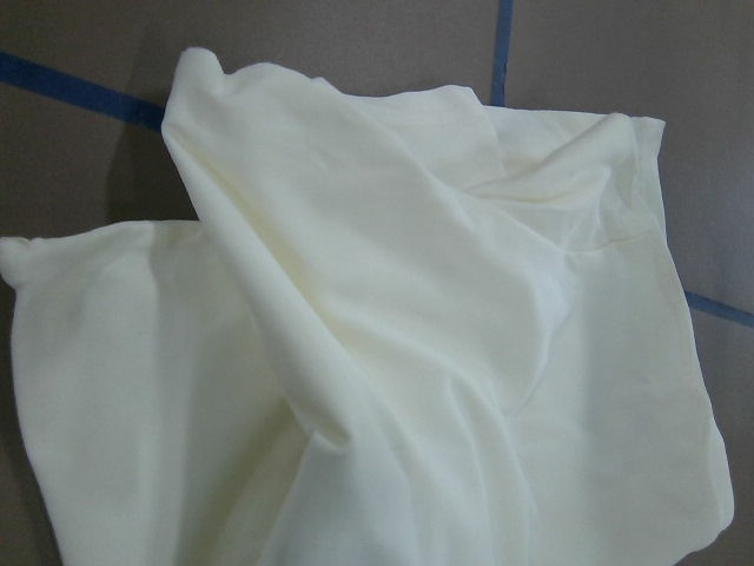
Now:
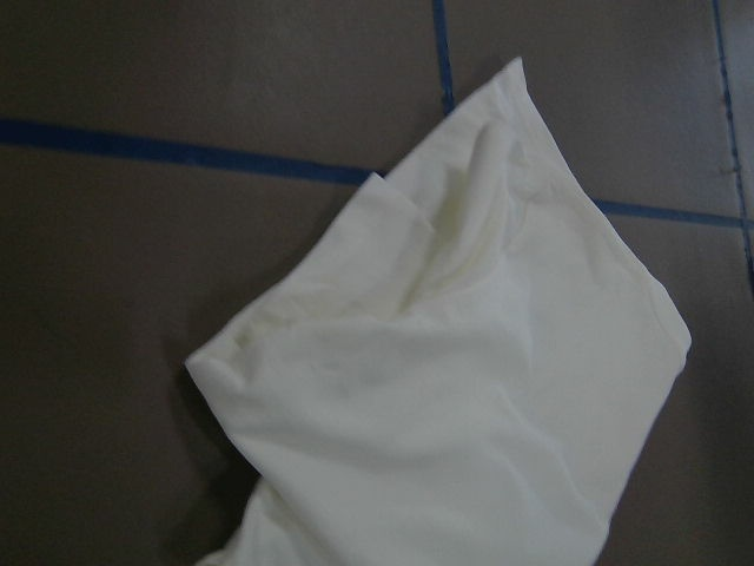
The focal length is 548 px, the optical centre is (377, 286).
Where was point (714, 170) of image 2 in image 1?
out of view
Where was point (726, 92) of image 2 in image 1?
out of view
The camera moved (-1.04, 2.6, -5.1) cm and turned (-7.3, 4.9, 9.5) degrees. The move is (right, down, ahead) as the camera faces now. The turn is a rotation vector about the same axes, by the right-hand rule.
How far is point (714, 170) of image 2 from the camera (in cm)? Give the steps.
Same point in image 1: out of view, so can't triangulate
Estimated depth ≈ 52.3 cm
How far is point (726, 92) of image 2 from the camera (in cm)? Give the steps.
Same point in image 1: out of view, so can't triangulate
Estimated depth ≈ 54.7 cm
